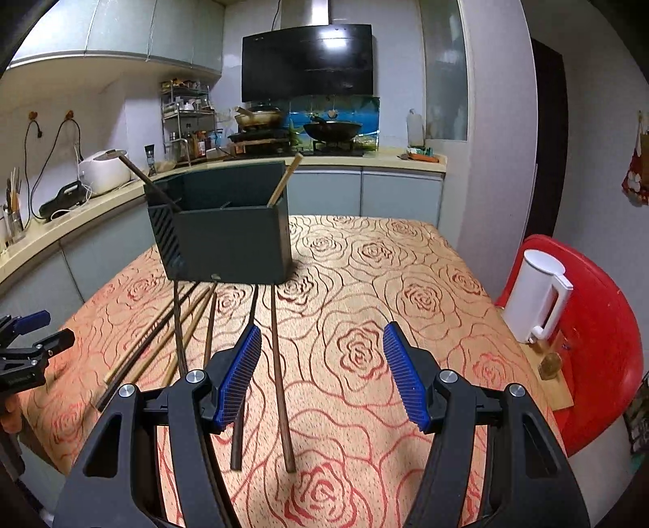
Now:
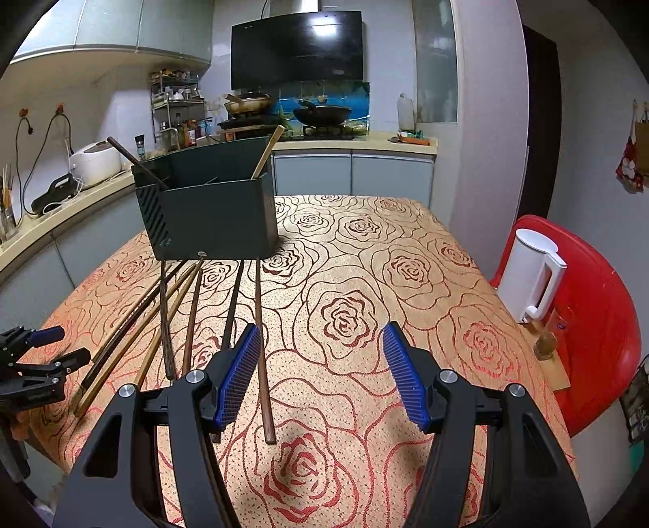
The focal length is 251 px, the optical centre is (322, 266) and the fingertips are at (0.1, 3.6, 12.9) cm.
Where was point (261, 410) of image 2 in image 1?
[280, 440]
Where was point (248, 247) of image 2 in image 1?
[262, 272]
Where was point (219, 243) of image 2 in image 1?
[234, 267]
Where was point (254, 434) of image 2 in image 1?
[274, 463]
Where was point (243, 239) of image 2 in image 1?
[258, 265]
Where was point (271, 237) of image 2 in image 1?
[286, 263]
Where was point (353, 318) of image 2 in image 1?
[368, 350]
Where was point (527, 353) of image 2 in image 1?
[532, 381]
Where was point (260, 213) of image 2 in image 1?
[276, 241]
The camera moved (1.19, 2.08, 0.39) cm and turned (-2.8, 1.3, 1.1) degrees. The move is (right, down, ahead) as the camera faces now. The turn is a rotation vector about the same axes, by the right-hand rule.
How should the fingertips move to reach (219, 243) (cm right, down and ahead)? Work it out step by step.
Same point in image 1: (234, 267)
Lens distortion: too large to triangulate
Estimated depth ≈ 33.2 cm
Right of the camera ≈ -14.5 cm
Down from the camera ≈ -3.3 cm
From the fingertips = (right, down, depth) − fingertips = (-14.5, -3.3, 33.2) − (0.1, 3.6, 12.9) = (-14.6, -6.9, 20.3) cm
If I closed now, would that point be between the fingertips? no
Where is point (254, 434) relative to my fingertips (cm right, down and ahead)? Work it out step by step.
Same point in image 1: (274, 463)
Lens distortion: too large to triangulate
Estimated depth ≈ 14.1 cm
Right of the camera ≈ -4.8 cm
Down from the camera ≈ 11.7 cm
From the fingertips = (right, down, depth) − fingertips = (-4.8, 11.7, 14.1) − (0.1, 3.6, 12.9) = (-4.9, 8.1, 1.2) cm
If I closed now, would that point be between the fingertips? no
